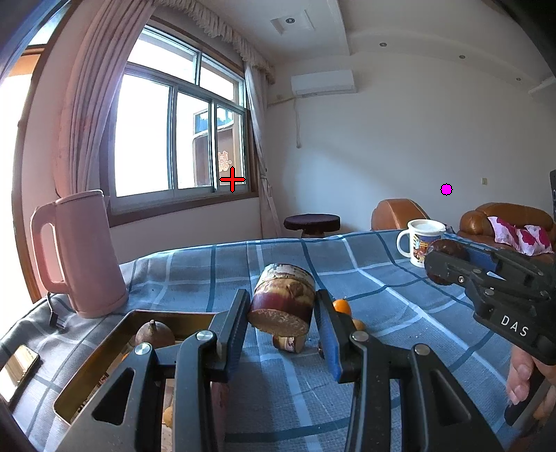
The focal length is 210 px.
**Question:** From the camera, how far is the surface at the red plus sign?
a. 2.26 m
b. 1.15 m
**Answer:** a

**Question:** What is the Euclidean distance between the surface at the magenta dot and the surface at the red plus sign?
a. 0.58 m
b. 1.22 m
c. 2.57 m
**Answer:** c

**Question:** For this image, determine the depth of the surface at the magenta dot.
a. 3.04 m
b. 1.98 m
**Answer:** b

